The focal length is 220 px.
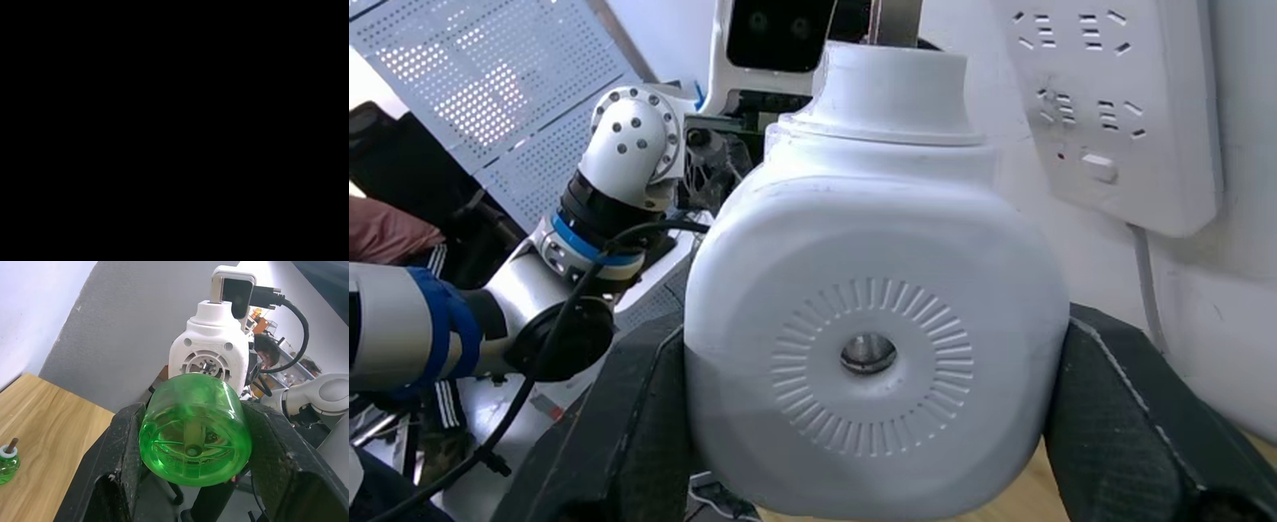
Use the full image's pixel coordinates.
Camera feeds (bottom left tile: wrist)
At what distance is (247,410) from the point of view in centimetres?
8.7

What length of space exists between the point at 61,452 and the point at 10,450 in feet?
0.29

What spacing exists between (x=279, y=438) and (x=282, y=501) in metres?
0.02

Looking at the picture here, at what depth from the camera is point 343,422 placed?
27.2 centimetres

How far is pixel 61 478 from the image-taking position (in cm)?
34.1

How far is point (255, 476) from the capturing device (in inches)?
3.23

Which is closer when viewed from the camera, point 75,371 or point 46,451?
point 46,451

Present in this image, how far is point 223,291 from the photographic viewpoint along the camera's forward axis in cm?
20.0

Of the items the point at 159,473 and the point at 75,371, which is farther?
the point at 75,371

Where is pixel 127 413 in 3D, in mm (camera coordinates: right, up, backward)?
(-19, -8, -85)

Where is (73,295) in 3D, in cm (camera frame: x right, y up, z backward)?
(-29.0, 27.9, -61.5)

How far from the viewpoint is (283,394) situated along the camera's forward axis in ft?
1.11

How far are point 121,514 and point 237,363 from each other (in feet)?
0.34

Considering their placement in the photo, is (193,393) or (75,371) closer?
(193,393)

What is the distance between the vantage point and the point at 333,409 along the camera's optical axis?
0.28m

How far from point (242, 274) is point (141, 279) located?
530mm

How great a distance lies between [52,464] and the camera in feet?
1.15
